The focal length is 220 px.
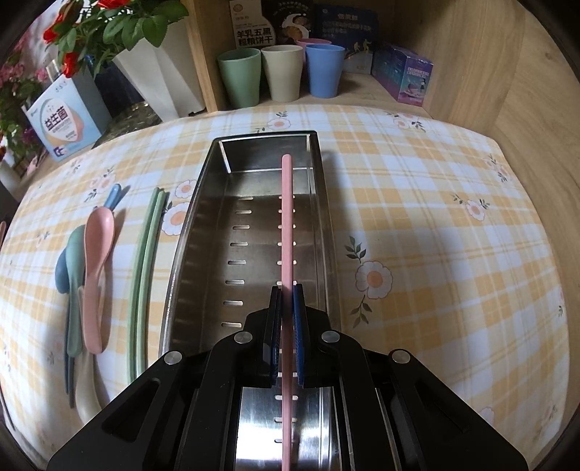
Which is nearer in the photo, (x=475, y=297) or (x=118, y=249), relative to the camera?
(x=475, y=297)

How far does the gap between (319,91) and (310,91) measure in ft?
0.070

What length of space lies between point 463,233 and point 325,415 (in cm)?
20.2

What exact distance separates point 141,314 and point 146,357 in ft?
0.115

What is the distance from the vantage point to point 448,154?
23.7 centimetres

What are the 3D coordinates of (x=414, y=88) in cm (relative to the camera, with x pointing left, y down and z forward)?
(-26.1, -31.1, 32.3)

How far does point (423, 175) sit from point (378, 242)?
117 millimetres

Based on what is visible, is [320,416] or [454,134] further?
[454,134]

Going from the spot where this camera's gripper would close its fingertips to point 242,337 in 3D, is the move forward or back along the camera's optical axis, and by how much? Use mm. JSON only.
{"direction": "back", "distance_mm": 52}

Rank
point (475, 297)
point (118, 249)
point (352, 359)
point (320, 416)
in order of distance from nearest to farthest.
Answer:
point (352, 359) < point (320, 416) < point (475, 297) < point (118, 249)

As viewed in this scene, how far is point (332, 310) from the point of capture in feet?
0.348

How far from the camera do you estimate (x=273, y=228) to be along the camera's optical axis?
0.180 metres

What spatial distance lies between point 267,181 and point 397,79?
0.388m

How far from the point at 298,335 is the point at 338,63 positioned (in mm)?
409

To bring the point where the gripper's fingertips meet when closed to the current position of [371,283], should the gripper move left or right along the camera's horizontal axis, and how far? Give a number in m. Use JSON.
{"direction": "right", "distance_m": 0.061}

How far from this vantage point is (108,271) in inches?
6.53

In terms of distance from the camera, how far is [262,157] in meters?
0.205

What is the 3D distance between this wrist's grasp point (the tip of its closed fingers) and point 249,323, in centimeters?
4.4

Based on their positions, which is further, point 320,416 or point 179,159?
point 179,159

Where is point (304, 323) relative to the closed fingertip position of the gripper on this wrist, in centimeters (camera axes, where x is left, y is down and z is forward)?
(-0.6, -0.3, -4.4)

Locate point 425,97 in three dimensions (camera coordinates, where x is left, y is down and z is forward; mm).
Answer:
(-292, -303, 331)

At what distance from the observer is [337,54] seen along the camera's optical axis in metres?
0.271

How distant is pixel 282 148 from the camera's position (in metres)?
0.196

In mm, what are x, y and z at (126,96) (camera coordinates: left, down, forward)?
(451, -406, 410)

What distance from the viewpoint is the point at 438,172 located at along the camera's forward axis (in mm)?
216

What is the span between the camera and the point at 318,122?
0.872ft

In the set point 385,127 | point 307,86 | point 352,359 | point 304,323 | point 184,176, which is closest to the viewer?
point 352,359
